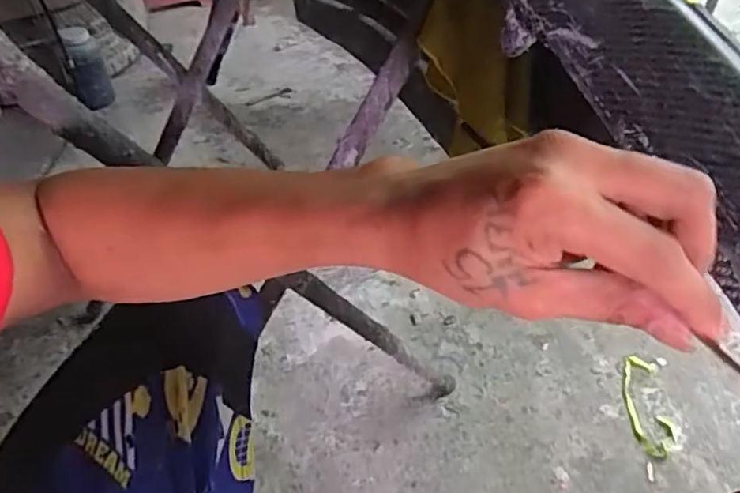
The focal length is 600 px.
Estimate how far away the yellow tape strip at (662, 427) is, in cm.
99.5
